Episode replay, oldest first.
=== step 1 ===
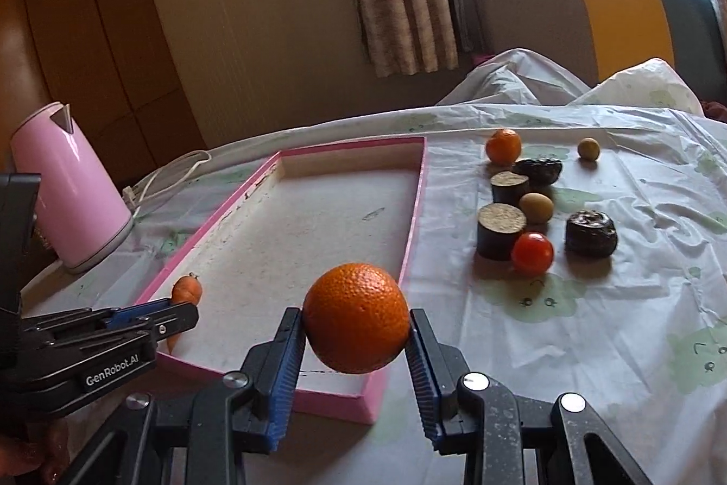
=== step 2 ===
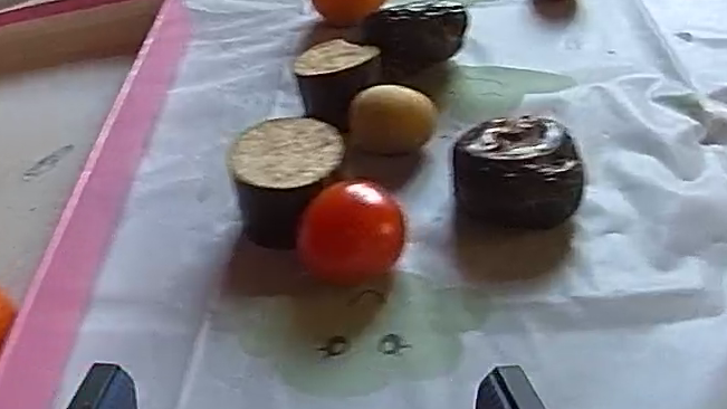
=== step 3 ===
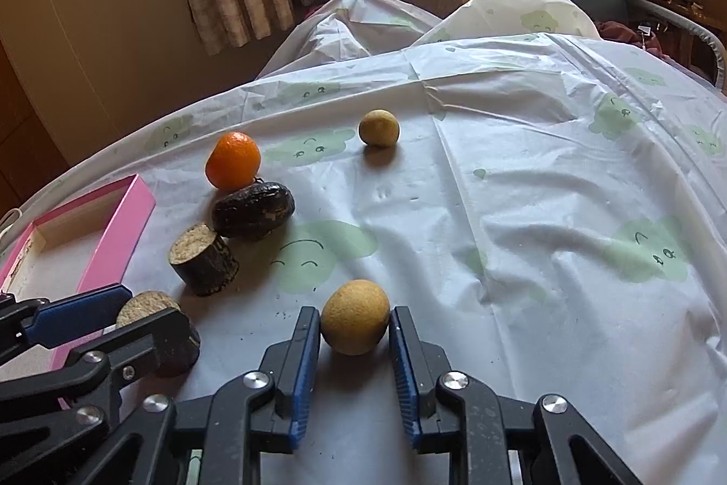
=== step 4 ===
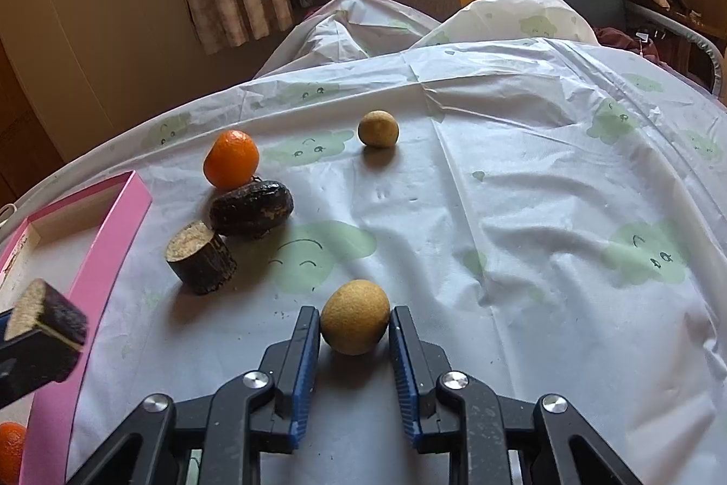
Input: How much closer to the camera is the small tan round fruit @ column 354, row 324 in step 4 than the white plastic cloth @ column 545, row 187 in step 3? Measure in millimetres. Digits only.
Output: 46
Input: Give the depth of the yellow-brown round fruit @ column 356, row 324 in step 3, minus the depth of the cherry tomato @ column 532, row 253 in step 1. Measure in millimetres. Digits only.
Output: -74
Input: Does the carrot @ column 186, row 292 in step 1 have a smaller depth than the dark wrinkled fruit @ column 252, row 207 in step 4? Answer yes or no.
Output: no
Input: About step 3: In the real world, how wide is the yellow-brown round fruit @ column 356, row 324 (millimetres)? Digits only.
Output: 23
